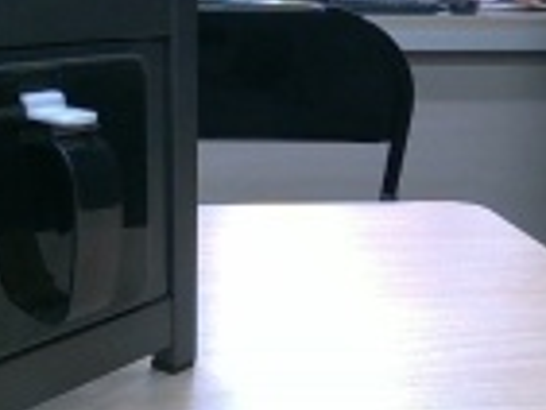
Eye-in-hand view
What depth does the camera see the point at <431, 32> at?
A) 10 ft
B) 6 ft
B
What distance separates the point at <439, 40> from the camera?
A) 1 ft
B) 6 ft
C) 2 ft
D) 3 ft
B
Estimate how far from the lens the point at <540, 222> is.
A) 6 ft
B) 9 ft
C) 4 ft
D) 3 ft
A
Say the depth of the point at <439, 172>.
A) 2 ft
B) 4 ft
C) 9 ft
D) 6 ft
D
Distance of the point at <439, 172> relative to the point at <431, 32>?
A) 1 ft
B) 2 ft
A
